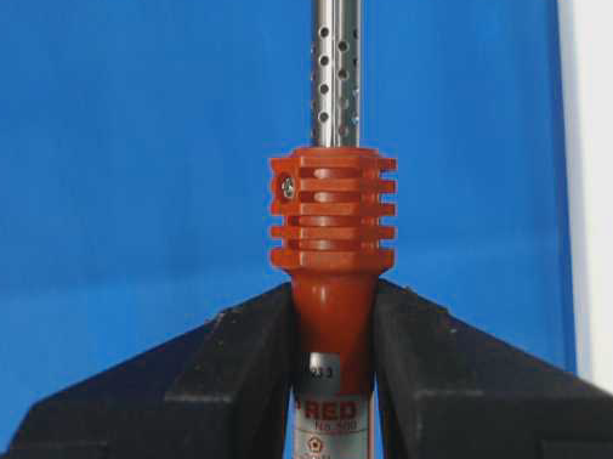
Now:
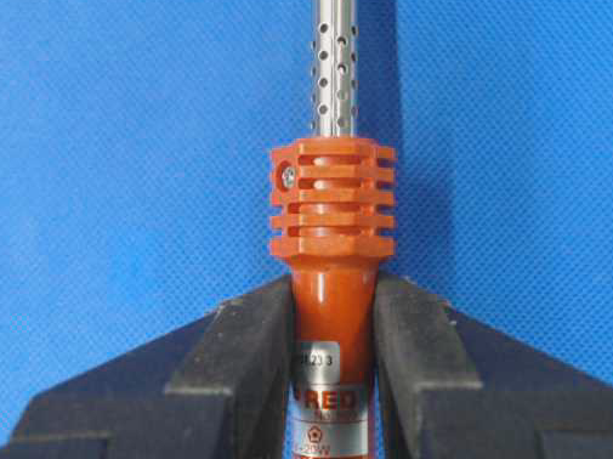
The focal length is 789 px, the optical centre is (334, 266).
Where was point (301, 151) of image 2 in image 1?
moved
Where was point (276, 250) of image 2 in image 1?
moved
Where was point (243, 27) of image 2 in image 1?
out of view
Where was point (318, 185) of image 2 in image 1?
moved
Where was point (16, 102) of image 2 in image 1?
out of view
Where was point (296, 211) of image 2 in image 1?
moved
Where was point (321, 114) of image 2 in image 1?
moved
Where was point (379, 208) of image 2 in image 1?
moved
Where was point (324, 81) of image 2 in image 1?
moved
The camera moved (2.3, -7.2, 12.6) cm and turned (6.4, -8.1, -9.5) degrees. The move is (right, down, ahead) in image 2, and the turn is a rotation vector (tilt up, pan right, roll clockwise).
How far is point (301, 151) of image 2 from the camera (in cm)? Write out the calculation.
Match in image 1: it moved, so can't triangulate
Depth by eye ≈ 14.6 cm
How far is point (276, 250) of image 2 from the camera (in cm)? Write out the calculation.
Match in image 1: it moved, so can't triangulate
Depth by eye ≈ 15.0 cm
